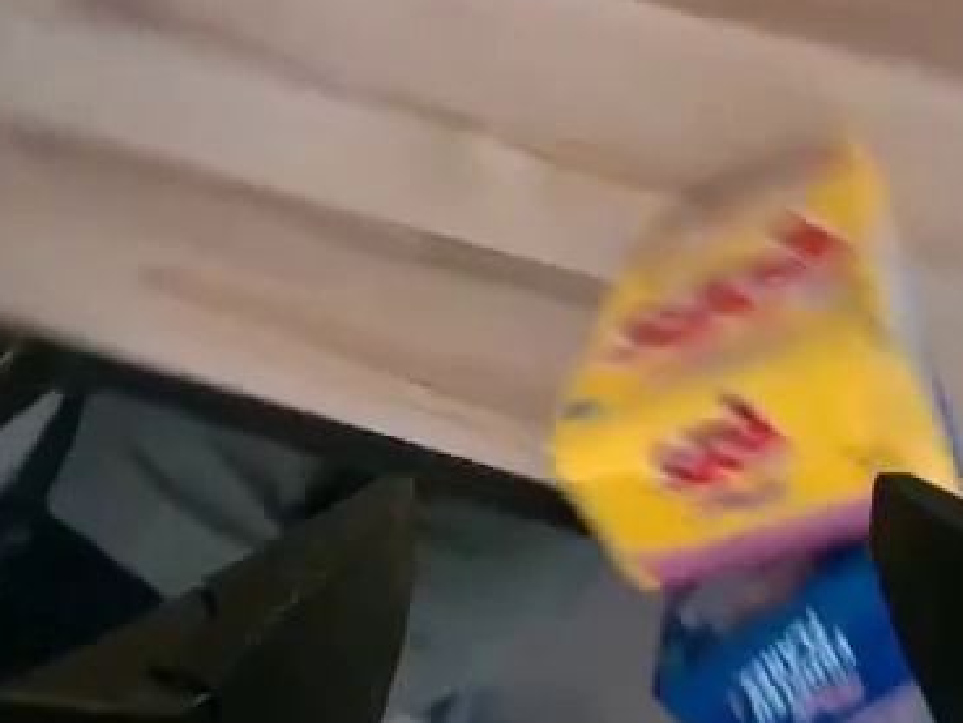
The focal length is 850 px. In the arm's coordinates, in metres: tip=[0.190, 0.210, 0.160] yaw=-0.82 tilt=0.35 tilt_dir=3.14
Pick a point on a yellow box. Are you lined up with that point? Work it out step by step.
Yellow box: at (750, 364)
Going straight down, the gripper lands at: (754, 106)
Error right in the picture ≈ 0.009 m
Error up in the picture ≈ -0.010 m
Picture right, in the arm's axes = (cos(yaw), sin(yaw)) = (cos(-0.82), sin(-0.82)) = (0.682, -0.731)
Picture up, in the arm's axes = (-sin(yaw), cos(yaw)) = (0.731, 0.682)
Move = error right * picture right + error up * picture up = 0.009 * (0.682, -0.731) + (-0.010) * (0.731, 0.682) = (-0.001, -0.013) m
Goal = tip + move = (0.190, 0.210) + (-0.001, -0.013) = (0.189, 0.197) m
Length of the move = sqrt((-0.001)^2 + (-0.013)^2) = 0.013 m
Lined up (within 0.02 m)? 0.013 < 0.02, so yes
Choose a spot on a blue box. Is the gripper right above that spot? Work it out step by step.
Blue box: at (805, 674)
Going straight down, the gripper lands at: (754, 106)
Error right in the picture ≈ 0.030 m
Error up in the picture ≈ -0.079 m
Picture right, in the arm's axes = (cos(yaw), sin(yaw)) = (cos(-0.82), sin(-0.82)) = (0.682, -0.731)
Picture up, in the arm's axes = (-sin(yaw), cos(yaw)) = (0.731, 0.682)
Move = error right * picture right + error up * picture up = 0.030 * (0.682, -0.731) + (-0.079) * (0.731, 0.682) = (-0.037, -0.076) m
Goal = tip + move = (0.190, 0.210) + (-0.037, -0.076) = (0.153, 0.134) m
Length of the move = sqrt((-0.037)^2 + (-0.076)^2) = 0.085 m
Lined up (within 0.02 m)? 0.085 >= 0.02, so no
